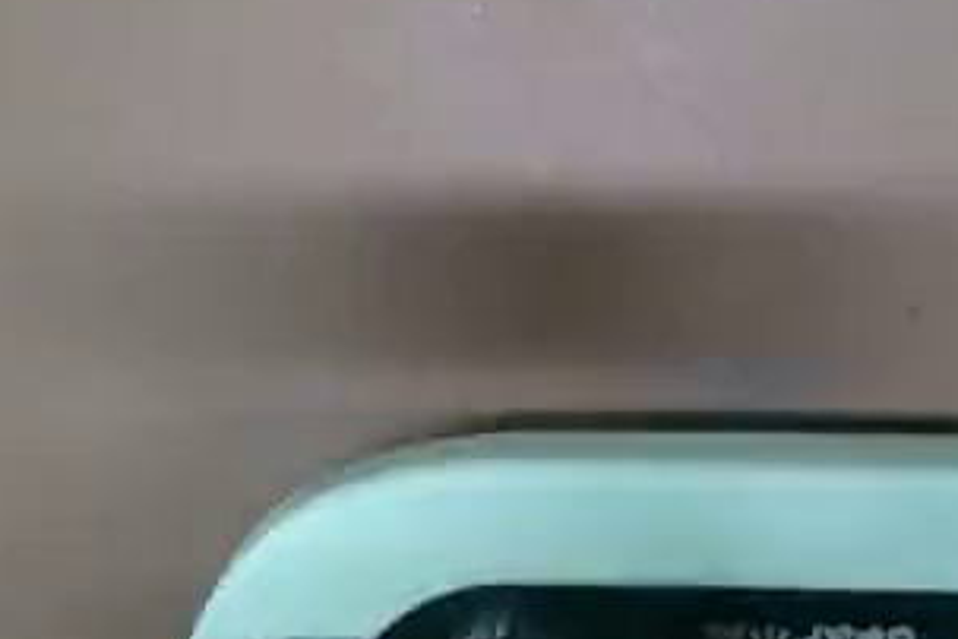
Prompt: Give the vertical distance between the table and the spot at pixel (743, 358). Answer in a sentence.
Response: Measured up from the table, the spot at pixel (743, 358) is at 0.0 cm.

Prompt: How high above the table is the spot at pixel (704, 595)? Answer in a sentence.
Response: Relative to the table, the height of the spot at pixel (704, 595) is 5.3 cm.

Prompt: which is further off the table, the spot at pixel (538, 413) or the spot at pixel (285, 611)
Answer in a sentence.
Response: The one that's higher is the spot at pixel (285, 611).

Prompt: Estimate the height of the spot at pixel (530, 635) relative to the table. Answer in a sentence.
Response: Relative to the table, the height of the spot at pixel (530, 635) is 5.4 cm.

